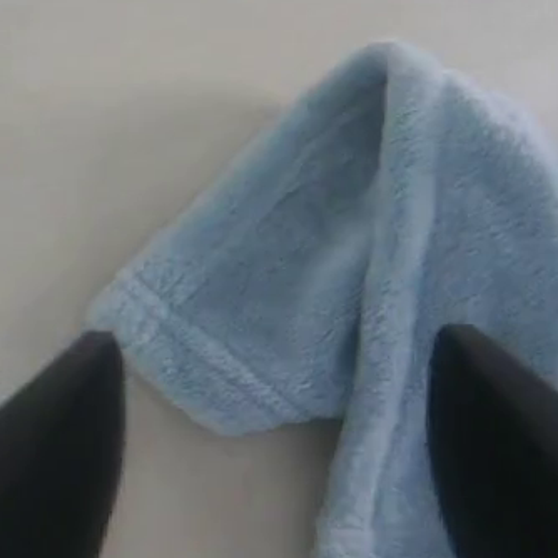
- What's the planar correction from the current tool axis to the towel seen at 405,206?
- It's 1.6 inches to the right and 0.9 inches down.
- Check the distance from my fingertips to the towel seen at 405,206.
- 6.2 inches in a straight line.
